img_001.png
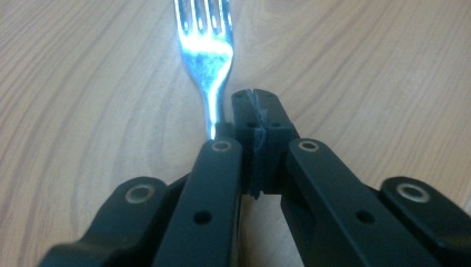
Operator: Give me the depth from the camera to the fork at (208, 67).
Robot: 4.2 in
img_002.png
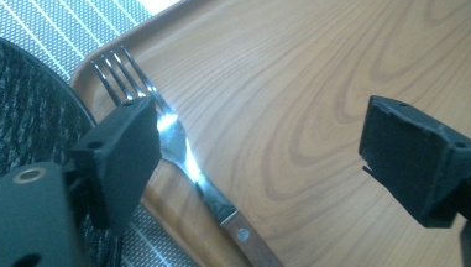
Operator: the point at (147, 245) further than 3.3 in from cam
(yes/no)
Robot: yes
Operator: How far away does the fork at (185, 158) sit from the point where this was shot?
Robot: 5.8 in
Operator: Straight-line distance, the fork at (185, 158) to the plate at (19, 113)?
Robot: 3.2 in
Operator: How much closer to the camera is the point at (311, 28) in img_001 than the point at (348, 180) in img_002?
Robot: 2.1 in
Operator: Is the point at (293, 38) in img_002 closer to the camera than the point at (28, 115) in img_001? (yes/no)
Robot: no
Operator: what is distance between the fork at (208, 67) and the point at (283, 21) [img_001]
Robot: 1.7 in
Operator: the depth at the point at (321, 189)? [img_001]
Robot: 2.4 in
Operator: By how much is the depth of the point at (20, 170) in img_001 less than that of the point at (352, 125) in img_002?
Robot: 3.2 in
